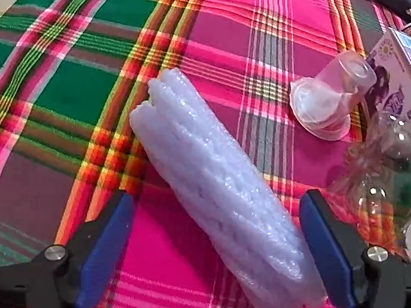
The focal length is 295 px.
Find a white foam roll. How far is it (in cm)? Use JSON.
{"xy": [219, 199], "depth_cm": 10.3}
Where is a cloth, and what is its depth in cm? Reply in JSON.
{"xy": [38, 85], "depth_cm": 13.9}
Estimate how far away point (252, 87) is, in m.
0.17
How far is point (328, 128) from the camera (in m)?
0.16
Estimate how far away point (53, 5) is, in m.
0.18
